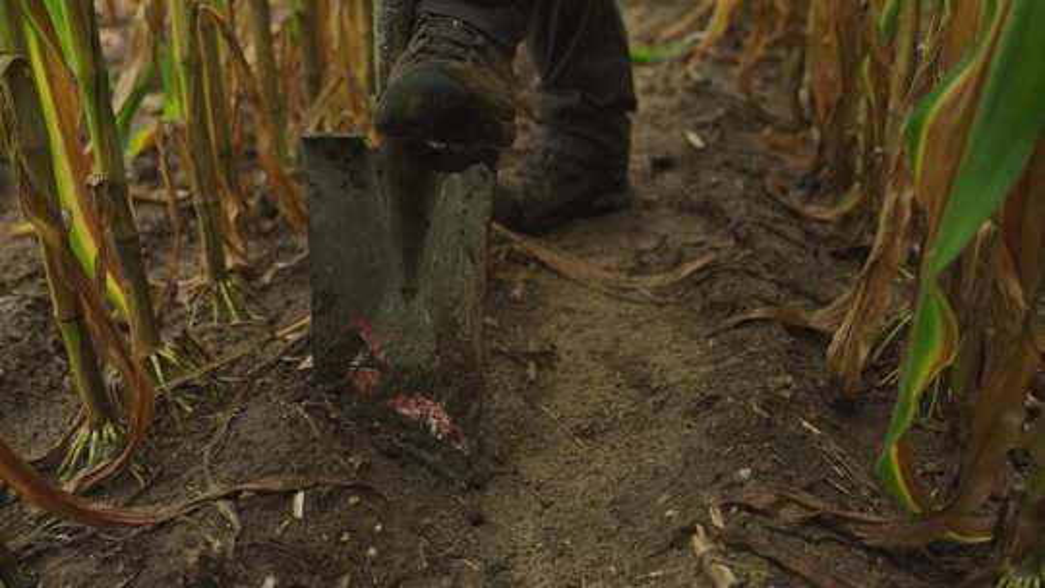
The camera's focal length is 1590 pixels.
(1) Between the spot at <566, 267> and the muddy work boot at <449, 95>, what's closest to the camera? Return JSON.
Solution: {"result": "muddy work boot at <449, 95>"}
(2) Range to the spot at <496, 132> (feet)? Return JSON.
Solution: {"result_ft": 4.4}
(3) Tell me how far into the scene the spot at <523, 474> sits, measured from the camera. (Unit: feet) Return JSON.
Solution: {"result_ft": 4.4}
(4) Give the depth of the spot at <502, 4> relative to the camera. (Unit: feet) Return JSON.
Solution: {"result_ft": 4.7}
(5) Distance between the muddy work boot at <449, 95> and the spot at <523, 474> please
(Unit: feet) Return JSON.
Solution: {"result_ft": 1.1}
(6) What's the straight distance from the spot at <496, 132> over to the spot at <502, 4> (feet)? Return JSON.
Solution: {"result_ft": 0.5}
